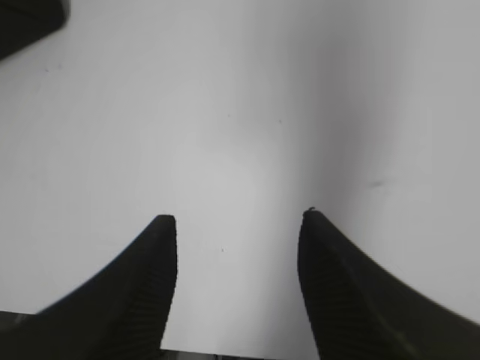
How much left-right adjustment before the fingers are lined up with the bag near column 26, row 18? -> left: 13.6 cm
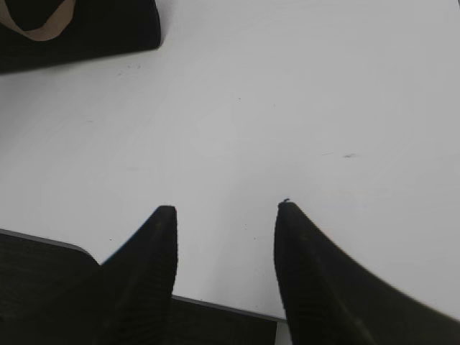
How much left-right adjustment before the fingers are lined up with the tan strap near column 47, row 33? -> left: 19.7 cm
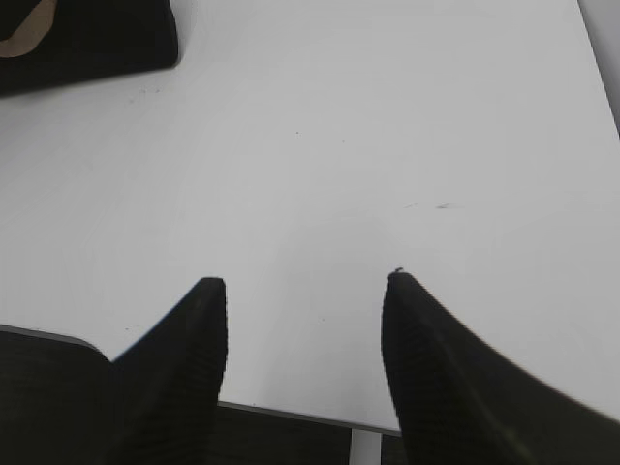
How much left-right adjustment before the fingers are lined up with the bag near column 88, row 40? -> left: 18.0 cm
